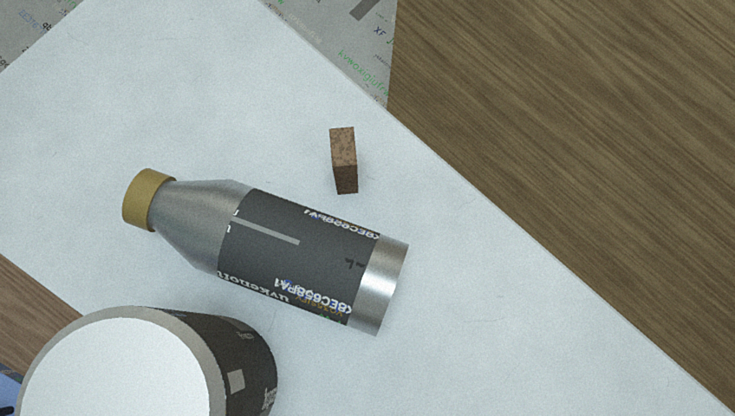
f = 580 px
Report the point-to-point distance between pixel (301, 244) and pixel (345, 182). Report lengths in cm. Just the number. 5
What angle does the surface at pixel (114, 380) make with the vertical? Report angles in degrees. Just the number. 90
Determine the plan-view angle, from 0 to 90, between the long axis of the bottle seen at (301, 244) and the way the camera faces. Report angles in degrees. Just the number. 71
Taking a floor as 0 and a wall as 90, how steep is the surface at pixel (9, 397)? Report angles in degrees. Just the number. 0
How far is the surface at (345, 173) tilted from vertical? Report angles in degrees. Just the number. 0
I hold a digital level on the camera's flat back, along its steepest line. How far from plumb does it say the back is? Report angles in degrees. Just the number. 78
